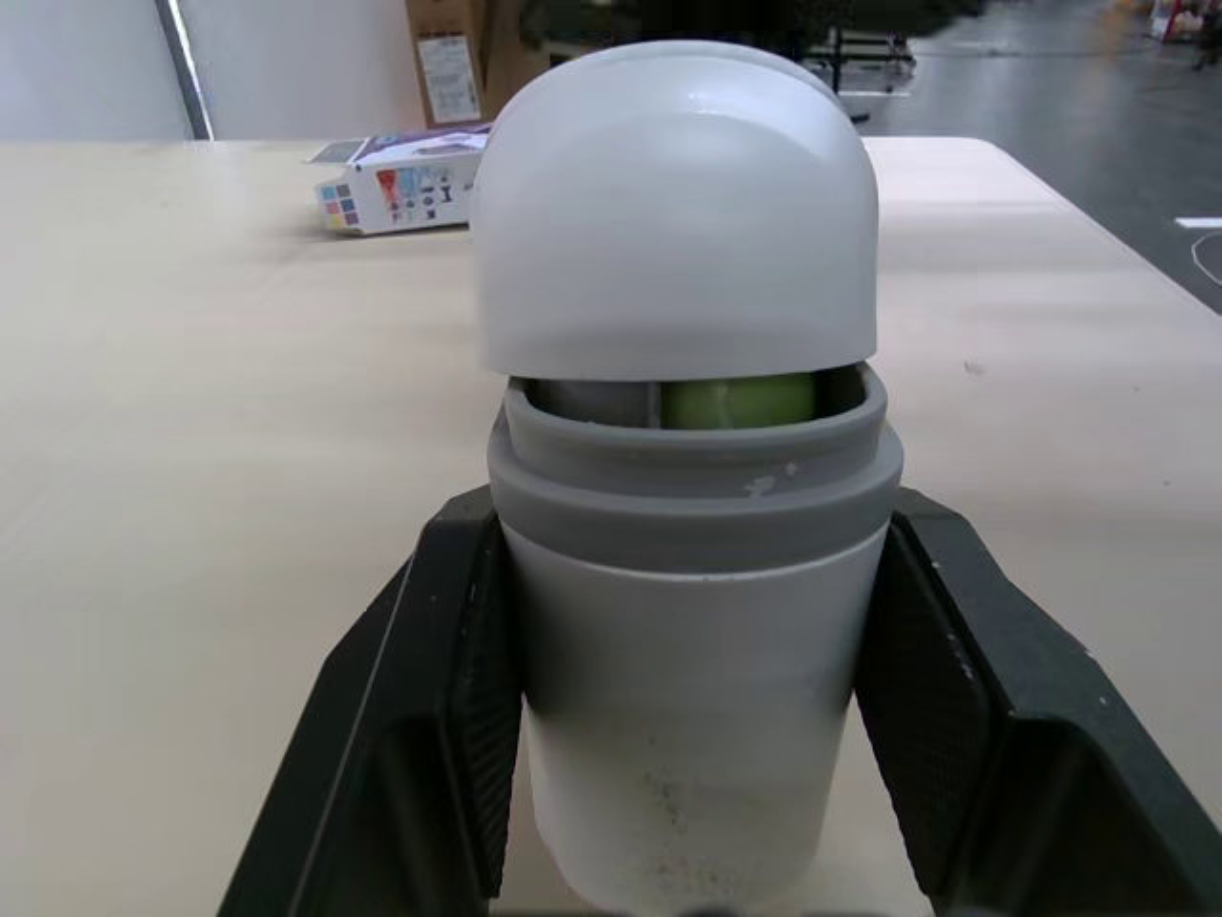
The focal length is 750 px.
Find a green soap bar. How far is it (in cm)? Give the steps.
Pixel: (766, 400)
Edges: (660, 408), (815, 397)
Apparent size = √((815 − 660)² + (408 − 397)²) = 155 px
Real size ≈ 1.5 cm
Depth = focal length × real size / apparent size = 750 × 1.5 / 155 = 7.3 cm
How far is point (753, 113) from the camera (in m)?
0.066
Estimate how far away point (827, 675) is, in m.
0.075
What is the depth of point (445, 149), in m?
0.348
